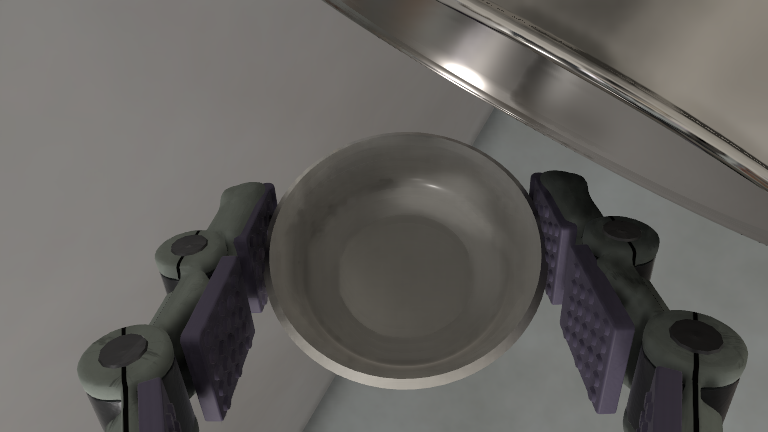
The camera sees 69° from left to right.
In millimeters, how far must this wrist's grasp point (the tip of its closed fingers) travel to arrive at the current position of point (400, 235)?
18

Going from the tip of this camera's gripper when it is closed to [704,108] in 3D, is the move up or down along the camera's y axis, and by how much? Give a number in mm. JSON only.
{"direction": "up", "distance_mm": 20}

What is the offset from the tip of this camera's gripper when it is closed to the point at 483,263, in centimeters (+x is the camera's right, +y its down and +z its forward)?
(2.2, 0.6, 1.1)

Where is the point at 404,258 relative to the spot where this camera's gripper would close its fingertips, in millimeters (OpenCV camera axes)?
(1, 5, 15)

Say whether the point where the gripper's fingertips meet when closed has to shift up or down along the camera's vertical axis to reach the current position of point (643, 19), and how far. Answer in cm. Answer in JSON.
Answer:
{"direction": "up", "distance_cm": 3.1}

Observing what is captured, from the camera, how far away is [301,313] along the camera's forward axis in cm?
13.5

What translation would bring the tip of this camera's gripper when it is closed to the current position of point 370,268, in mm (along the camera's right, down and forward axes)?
(-9, 8, 14)

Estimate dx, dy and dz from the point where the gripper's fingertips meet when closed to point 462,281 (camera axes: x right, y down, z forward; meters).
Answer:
(0.016, 0.011, 0.010)

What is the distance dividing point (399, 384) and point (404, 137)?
2.62 inches

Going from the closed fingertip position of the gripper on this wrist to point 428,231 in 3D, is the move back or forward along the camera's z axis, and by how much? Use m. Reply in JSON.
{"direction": "forward", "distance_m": 0.018}

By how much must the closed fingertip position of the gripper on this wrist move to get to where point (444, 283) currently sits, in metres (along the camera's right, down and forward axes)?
(0.012, 0.012, 0.010)

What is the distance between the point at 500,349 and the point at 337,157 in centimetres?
6.6

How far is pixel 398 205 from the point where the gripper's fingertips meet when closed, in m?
0.02

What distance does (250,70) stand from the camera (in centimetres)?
34.2

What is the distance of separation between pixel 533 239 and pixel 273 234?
6.4 centimetres

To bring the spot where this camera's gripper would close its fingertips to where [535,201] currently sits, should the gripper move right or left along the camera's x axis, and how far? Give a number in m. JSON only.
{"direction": "right", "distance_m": 0.034}

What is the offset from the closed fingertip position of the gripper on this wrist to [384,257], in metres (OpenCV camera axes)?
(-0.005, 0.005, 0.015)

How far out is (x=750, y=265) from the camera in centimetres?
85.9

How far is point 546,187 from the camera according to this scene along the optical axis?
0.450 feet

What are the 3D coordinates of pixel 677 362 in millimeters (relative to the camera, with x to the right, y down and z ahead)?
(45, 22, 85)
